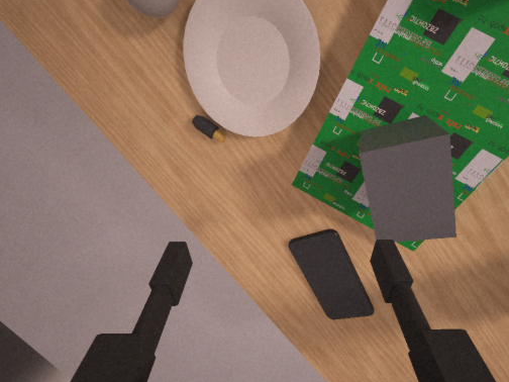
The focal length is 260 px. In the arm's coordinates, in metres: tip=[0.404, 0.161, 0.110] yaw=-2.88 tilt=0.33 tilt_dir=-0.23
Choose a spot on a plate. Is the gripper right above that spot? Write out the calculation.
Plate: pixel (251, 53)
Going straight down, the gripper lands at: (318, 173)
Offset right in the picture: about -0.078 m
Offset up in the picture: about 0.111 m
Picture right, in the arm's axes = (cos(yaw), sin(yaw)) = (cos(-2.88), sin(-2.88)) = (-0.966, -0.259)
Picture up, in the arm's axes = (-sin(yaw), cos(yaw)) = (0.259, -0.966)
Move = offset right * picture right + offset up * picture up = -0.078 * (-0.966, -0.259) + 0.111 * (0.259, -0.966) = (0.104, -0.087) m
Target = tip + move = (0.404, 0.161) + (0.104, -0.087) = (0.508, 0.074) m
Distance to move = sqrt(0.104^2 + (-0.087)^2) = 0.136 m
Lined up (within 0.02 m)? 0.136 >= 0.02, so no
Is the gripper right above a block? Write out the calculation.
Block: pixel (409, 180)
Going straight down, the gripper lands at: (318, 173)
Offset right in the picture: about 0.071 m
Offset up in the picture: about 0.030 m (as if seen from straight overhead; perspective puts the point's pixel below the landing spot)
Picture right, in the arm's axes = (cos(yaw), sin(yaw)) = (cos(-2.88), sin(-2.88)) = (-0.966, -0.259)
Picture up, in the arm's axes = (-sin(yaw), cos(yaw)) = (0.259, -0.966)
Move = offset right * picture right + offset up * picture up = 0.071 * (-0.966, -0.259) + 0.030 * (0.259, -0.966) = (-0.061, -0.047) m
Target = tip + move = (0.404, 0.161) + (-0.061, -0.047) = (0.343, 0.114) m
Distance to move = sqrt((-0.061)^2 + (-0.047)^2) = 0.077 m
Lined up (within 0.02 m)? 0.077 >= 0.02, so no
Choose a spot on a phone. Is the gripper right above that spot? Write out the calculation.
Phone: pixel (331, 275)
Going straight down, the gripper lands at: (318, 173)
Offset right in the picture: about 0.023 m
Offset up in the picture: about -0.152 m
Picture right, in the arm's axes = (cos(yaw), sin(yaw)) = (cos(-2.88), sin(-2.88)) = (-0.966, -0.259)
Picture up, in the arm's axes = (-sin(yaw), cos(yaw)) = (0.259, -0.966)
Move = offset right * picture right + offset up * picture up = 0.023 * (-0.966, -0.259) + (-0.152) * (0.259, -0.966) = (-0.062, 0.141) m
Target = tip + move = (0.404, 0.161) + (-0.062, 0.141) = (0.342, 0.302) m
Distance to move = sqrt((-0.062)^2 + 0.141^2) = 0.154 m
Lined up (within 0.02 m)? 0.154 >= 0.02, so no
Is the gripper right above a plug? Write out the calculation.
Plug: pixel (208, 128)
Going straight down, the gripper lands at: (318, 173)
Offset right in the picture: about -0.131 m
Offset up in the picture: about 0.036 m
Picture right, in the arm's axes = (cos(yaw), sin(yaw)) = (cos(-2.88), sin(-2.88)) = (-0.966, -0.259)
Picture up, in the arm's axes = (-sin(yaw), cos(yaw)) = (0.259, -0.966)
Move = offset right * picture right + offset up * picture up = -0.131 * (-0.966, -0.259) + 0.036 * (0.259, -0.966) = (0.136, -0.001) m
Target = tip + move = (0.404, 0.161) + (0.136, -0.001) = (0.540, 0.160) m
Distance to move = sqrt(0.136^2 + (-0.001)^2) = 0.136 m
Lined up (within 0.02 m)? 0.136 >= 0.02, so no
